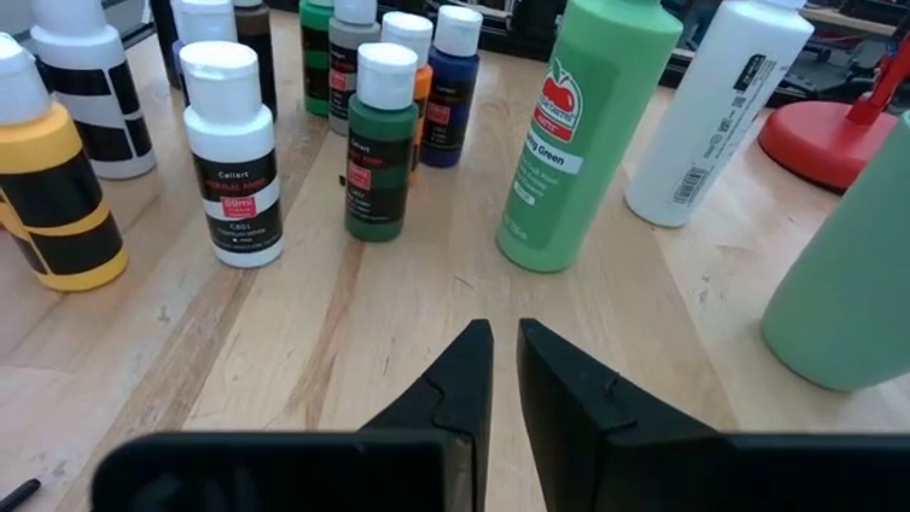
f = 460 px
Q: For a person standing opposite the camera and facing it, which side of the taller white bottle near (759, 30) is the green bottle near (620, 33) on from their point of view, right or left?
A: Right
Q: Which of the taller white bottle near (759, 30) or the green bottle near (620, 33) would a right-to-left scan of the image pass over first?
A: The taller white bottle
